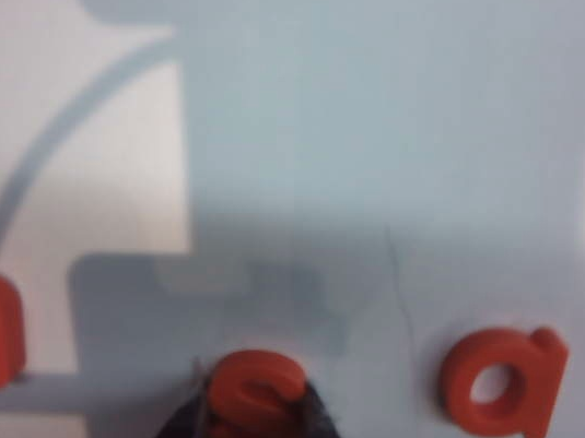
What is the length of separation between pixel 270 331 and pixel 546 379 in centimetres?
5.3

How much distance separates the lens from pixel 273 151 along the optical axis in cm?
8.6

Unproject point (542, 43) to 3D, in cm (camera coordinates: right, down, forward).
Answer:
(4.0, -2.8, 7.9)

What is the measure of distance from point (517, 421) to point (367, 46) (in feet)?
0.25

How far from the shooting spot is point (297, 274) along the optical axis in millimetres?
93

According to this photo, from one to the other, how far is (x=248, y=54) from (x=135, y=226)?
3.7 cm

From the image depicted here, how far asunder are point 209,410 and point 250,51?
66mm

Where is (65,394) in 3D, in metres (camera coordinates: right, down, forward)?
(-0.046, 0.036, 0.103)

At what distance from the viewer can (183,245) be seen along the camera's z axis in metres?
0.09

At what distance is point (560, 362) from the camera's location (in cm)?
9.3

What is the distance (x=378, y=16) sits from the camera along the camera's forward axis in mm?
78

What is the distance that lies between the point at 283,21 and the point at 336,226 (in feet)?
0.12

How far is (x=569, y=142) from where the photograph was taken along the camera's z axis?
0.08 meters

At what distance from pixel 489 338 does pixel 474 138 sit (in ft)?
0.12

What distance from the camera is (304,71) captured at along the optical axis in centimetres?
8.1

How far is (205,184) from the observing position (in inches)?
3.47

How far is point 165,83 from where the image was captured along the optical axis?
0.272 ft

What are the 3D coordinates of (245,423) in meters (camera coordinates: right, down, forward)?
(-0.009, 0.038, 0.095)
